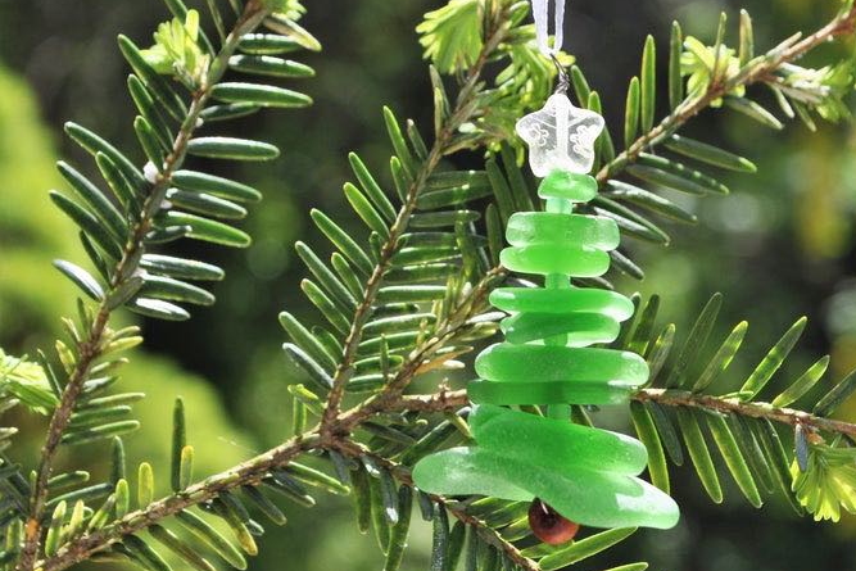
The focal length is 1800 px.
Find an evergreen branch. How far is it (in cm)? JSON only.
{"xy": [403, 220], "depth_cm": 35.6}
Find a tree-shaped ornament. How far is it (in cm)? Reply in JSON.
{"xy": [556, 358], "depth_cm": 32.2}
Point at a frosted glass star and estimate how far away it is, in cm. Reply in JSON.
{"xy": [560, 136], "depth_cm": 33.8}
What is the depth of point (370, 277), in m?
0.354
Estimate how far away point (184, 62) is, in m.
0.346
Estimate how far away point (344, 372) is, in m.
0.347
